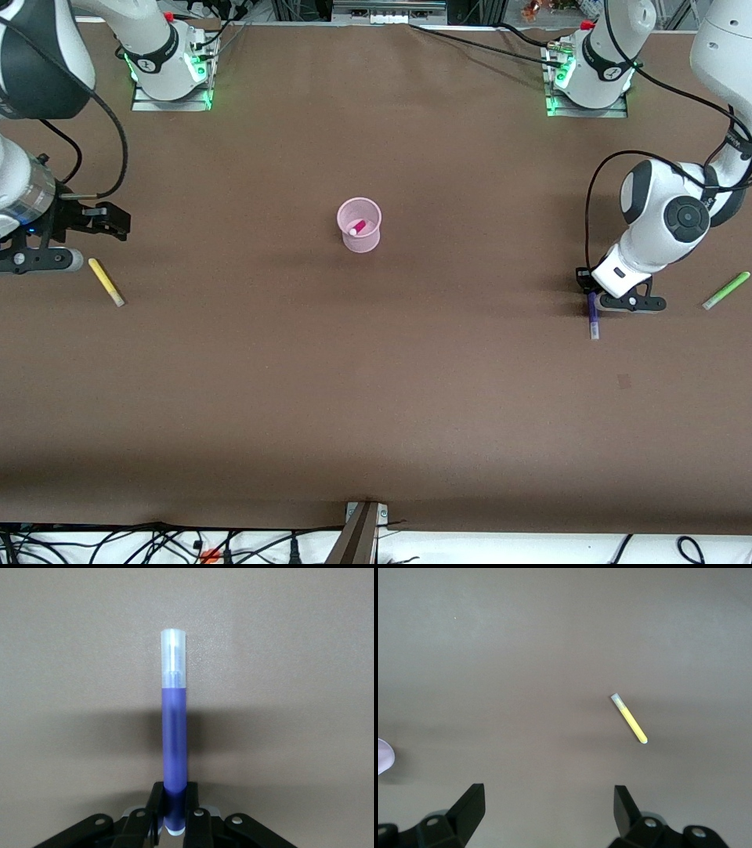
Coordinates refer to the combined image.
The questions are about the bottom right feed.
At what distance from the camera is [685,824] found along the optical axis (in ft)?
1.864

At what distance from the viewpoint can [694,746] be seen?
51.8 centimetres

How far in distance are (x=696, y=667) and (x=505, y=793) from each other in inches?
20.02

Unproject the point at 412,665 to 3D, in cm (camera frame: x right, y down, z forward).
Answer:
(-31.0, -8.7, 45.0)

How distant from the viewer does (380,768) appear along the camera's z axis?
46.8cm

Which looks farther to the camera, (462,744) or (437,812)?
(437,812)

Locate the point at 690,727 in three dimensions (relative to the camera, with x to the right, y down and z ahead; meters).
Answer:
(0.279, 0.041, 0.506)

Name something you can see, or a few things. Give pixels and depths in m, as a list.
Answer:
- yellow pen [628,719]: 0.487 m

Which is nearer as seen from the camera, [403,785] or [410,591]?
[410,591]

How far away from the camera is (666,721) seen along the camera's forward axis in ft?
1.642

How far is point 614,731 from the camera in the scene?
1.645 ft

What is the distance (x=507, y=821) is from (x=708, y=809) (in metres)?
0.499

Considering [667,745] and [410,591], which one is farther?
[667,745]

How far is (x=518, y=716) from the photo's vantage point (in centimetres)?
48.4

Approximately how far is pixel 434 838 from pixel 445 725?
1.434 feet

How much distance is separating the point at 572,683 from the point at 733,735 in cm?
39.0

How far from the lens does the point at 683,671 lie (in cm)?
47.6

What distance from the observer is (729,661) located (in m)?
0.474
